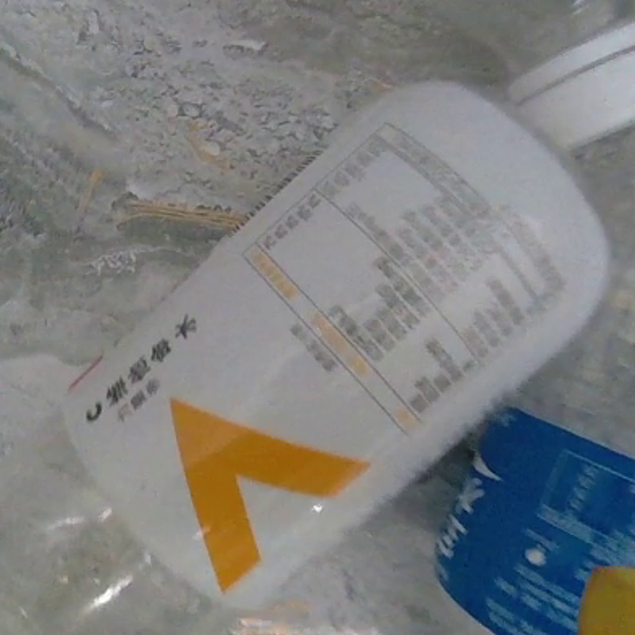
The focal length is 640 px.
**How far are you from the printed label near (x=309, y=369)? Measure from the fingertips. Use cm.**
about 4.1 cm

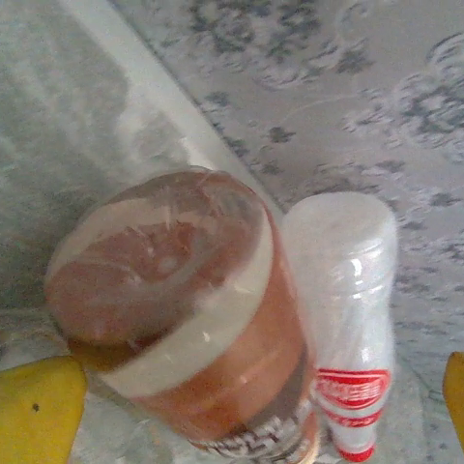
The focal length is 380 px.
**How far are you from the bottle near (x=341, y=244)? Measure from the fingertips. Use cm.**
about 8.3 cm

